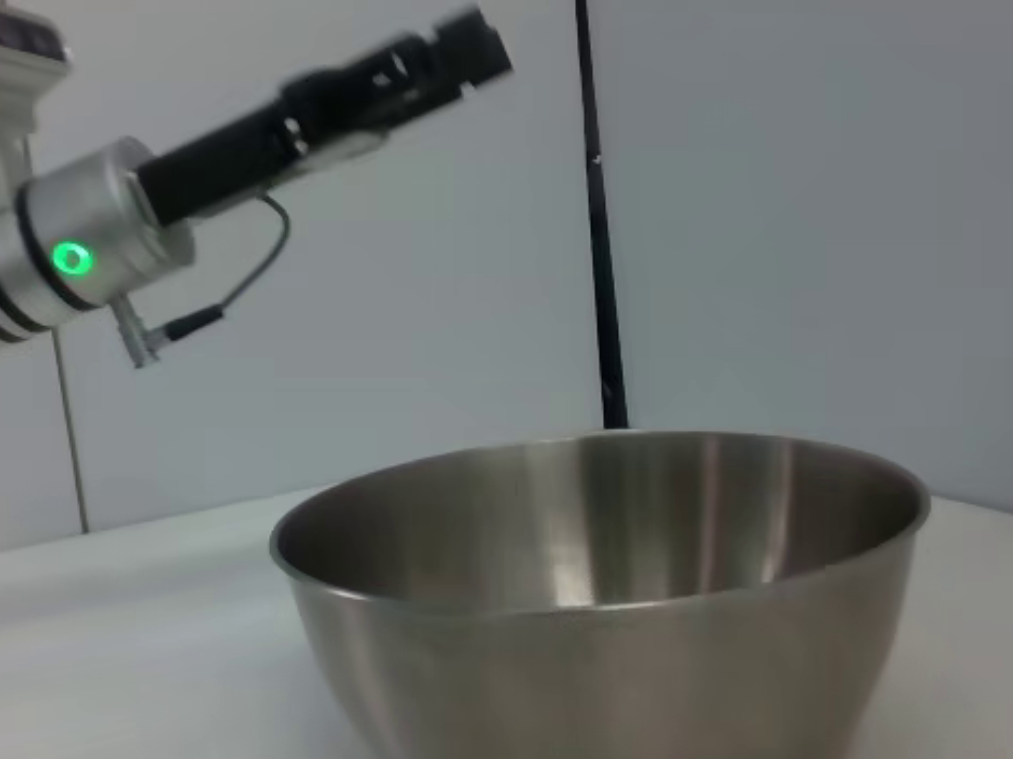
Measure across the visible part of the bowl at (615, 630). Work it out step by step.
Real size ≈ 18.1 cm
Opposite edges: (325, 670), (902, 597)
Apparent size = √((902 - 325)² + (670 - 597)²) = 582 px
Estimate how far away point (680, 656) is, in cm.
36.0
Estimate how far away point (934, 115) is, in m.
0.703
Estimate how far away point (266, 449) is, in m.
0.926
